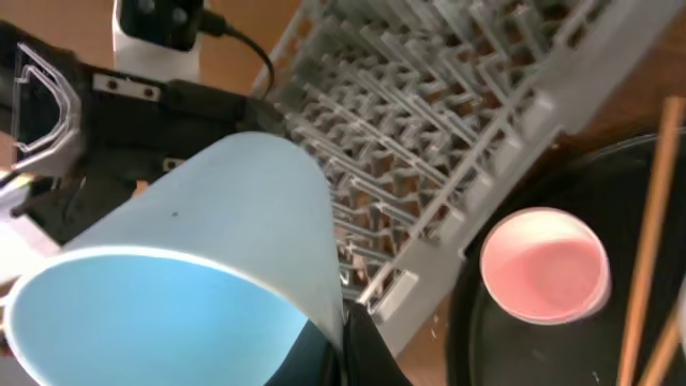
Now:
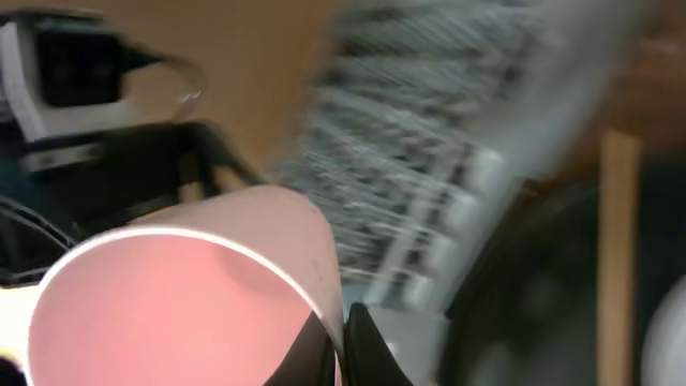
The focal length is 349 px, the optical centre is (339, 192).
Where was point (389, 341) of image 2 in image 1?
[413, 273]
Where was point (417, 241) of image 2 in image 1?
[462, 177]
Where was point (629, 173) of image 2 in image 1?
[670, 132]
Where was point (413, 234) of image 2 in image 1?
[463, 169]
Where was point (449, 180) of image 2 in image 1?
[506, 121]
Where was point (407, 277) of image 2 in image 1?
[444, 212]
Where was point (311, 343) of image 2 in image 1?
on the gripper
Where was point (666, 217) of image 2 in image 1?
out of view
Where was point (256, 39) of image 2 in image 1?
out of view
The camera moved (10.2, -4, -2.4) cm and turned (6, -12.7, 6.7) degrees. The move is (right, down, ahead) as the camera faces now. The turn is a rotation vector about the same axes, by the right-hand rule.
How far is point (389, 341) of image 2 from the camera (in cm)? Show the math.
In image 1: (413, 273)
Lens distortion: small
With the camera's turn undone = (413, 273) rotated by (-6, 12.7, -6.7) degrees = (516, 306)
Disparity in x = 516 - 389 = 127 px
Pixels from centre = 516 - 339 = 177 px
Depth = (focal length × move right - pixels from centre × move ahead) / disparity = (349 × 10.2 - 177 × (-2.4)) / 127 = (3559.8 - (-424.8)) / 127 = 3984.6 / 127 = 31.4 cm
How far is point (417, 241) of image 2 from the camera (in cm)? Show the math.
In image 1: (462, 177)
Lens distortion: small
With the camera's turn undone = (462, 177) rotated by (-6, 12.7, -6.7) degrees = (557, 193)
Disparity in x = 557 - 417 = 140 px
Pixels from centre = 557 - 339 = 218 px
Depth = (focal length × move right - pixels from centre × move ahead) / disparity = (349 × 10.2 - 218 × (-2.4)) / 140 = (3559.8 - (-523.2)) / 140 = 4083 / 140 = 29.2 cm
